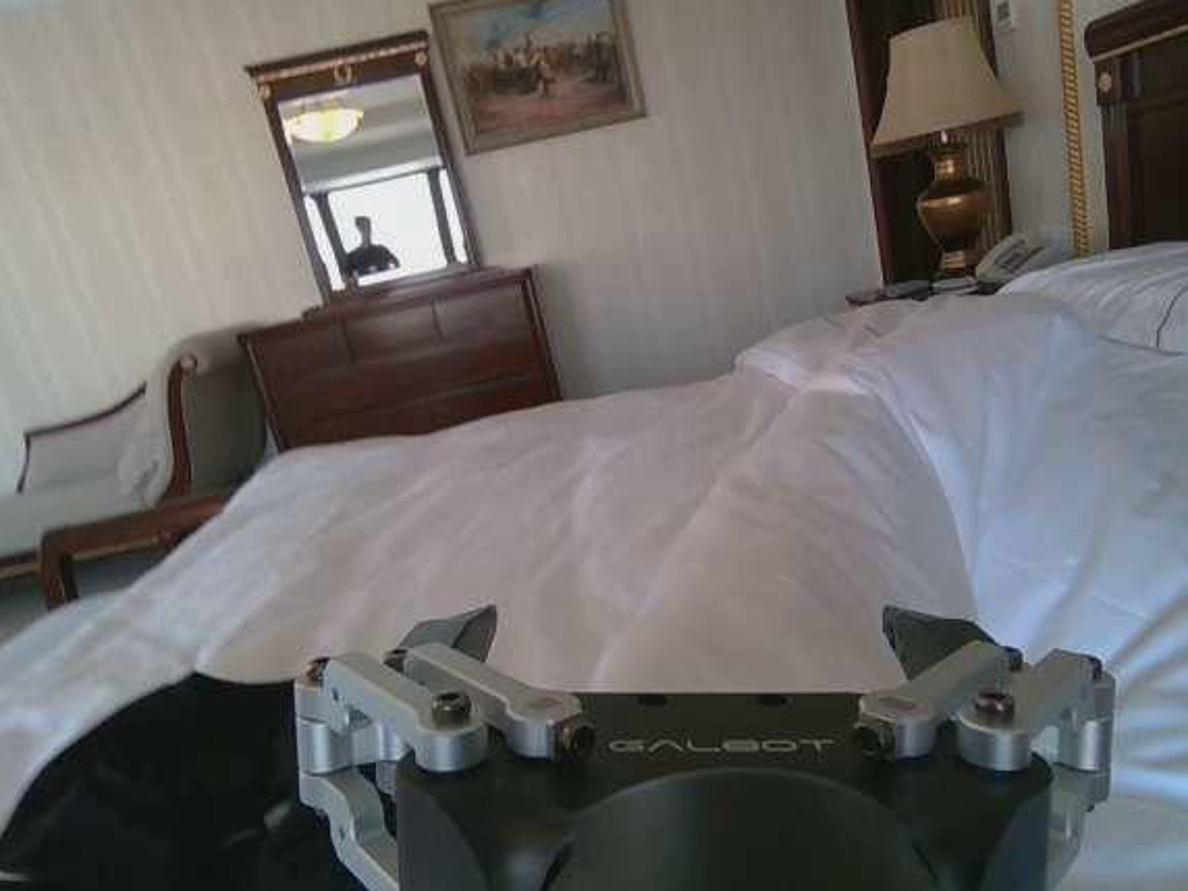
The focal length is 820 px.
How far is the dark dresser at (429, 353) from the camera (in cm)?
317.5
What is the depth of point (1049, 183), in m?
2.300
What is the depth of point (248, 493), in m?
1.561
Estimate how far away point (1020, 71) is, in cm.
231.0
